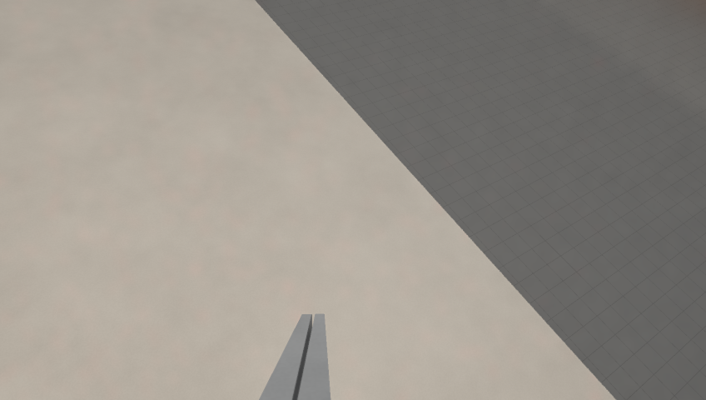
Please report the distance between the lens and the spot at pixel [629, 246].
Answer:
Estimated at 46.4 in.
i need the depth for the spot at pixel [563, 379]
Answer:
10.9 in, roughly.
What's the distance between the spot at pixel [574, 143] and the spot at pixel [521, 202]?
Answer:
Just about 12.6 in.
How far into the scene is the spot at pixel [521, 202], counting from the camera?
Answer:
It's 47.9 in away.
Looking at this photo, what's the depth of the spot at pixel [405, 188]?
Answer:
13.9 in from the camera.
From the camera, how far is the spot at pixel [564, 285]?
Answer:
Roughly 42.4 in from the viewpoint.
